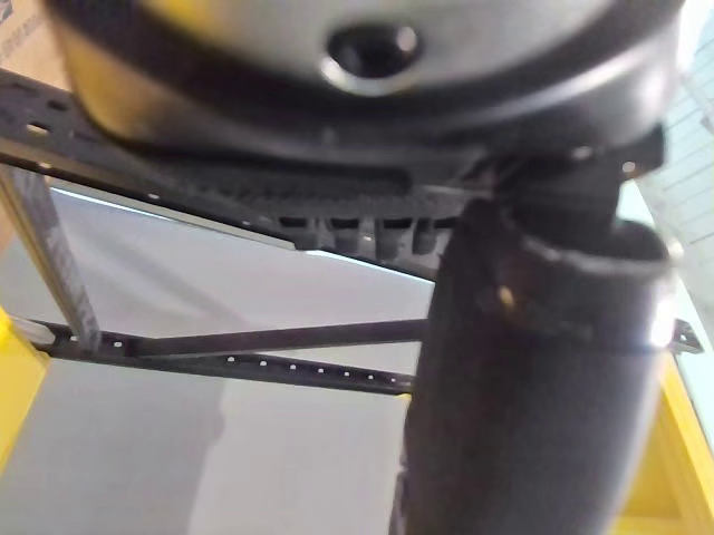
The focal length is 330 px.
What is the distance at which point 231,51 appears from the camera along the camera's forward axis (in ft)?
0.14

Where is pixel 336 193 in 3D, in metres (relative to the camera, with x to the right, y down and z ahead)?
(-0.006, -0.016, 0.058)

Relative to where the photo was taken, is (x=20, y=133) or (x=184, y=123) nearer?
(x=184, y=123)

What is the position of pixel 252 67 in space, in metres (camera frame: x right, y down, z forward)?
(-0.015, -0.029, 0.043)

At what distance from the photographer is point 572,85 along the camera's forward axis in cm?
4.4

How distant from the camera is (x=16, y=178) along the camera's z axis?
0.21 m

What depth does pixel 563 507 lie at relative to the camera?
0.05 meters

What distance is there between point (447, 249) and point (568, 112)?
0.03 meters

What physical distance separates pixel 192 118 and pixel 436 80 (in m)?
0.03

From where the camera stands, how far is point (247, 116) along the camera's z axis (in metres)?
0.05

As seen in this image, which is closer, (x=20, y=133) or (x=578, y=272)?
(x=578, y=272)

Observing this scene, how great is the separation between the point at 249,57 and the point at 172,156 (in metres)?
0.02

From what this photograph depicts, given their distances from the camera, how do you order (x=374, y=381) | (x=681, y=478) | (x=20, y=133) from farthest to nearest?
(x=374, y=381)
(x=681, y=478)
(x=20, y=133)

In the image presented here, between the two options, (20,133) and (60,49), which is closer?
(60,49)

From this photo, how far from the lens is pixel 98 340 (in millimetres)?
513

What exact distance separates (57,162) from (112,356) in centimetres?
44.2

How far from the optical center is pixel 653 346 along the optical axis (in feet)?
0.15

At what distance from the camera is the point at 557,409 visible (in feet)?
0.16

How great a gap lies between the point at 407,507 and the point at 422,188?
66 mm

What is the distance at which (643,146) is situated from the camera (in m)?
0.05

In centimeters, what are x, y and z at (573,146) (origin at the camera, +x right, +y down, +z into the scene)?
(3.1, -2.2, 5.1)

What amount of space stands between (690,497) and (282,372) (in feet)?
1.92

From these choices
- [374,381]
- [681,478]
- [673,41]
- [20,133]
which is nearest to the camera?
[673,41]
